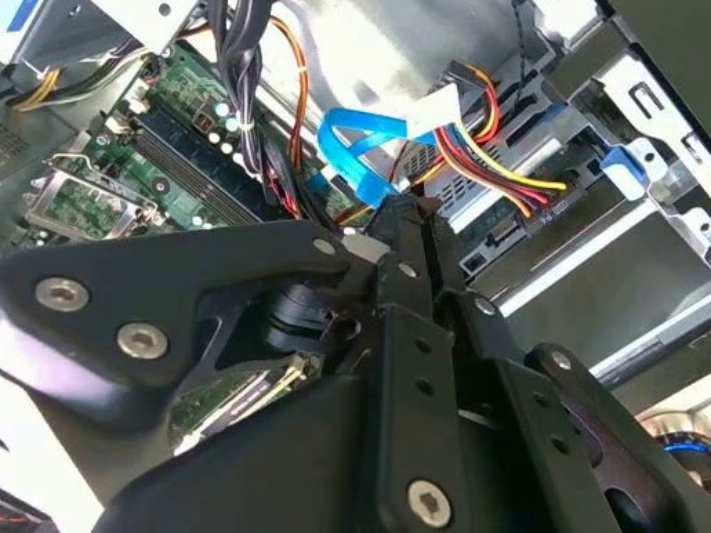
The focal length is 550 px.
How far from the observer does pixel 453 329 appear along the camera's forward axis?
0.398ft

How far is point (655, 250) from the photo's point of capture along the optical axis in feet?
0.81

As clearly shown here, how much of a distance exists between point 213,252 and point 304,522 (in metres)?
0.05

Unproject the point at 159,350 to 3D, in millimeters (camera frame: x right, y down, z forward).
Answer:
(-25, 11, 71)

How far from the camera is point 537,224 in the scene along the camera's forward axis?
0.19 m

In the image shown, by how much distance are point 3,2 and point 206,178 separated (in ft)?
0.57

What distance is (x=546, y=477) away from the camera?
7.4 cm

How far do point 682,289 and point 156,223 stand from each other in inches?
12.07

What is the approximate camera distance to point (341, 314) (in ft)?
0.37

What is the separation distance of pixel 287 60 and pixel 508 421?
0.912 ft

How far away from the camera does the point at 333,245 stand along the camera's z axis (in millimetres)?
115

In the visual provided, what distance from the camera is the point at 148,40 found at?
6.65 inches

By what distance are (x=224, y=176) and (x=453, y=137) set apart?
17.7 cm

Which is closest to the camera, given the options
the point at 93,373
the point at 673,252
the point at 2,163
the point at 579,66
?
the point at 93,373

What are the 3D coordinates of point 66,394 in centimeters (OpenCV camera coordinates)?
(-3.5, 1.5, 6.7)

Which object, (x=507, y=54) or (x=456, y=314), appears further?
(x=507, y=54)

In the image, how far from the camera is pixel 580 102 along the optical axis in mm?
199

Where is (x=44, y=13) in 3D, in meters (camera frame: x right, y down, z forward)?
(-0.096, -0.079, 0.171)

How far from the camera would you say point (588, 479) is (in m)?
0.08

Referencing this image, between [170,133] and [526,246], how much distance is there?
0.705 feet

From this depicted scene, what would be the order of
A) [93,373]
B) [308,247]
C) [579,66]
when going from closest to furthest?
1. [93,373]
2. [308,247]
3. [579,66]

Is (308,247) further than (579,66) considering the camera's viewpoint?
No

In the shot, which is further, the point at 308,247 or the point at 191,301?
the point at 308,247
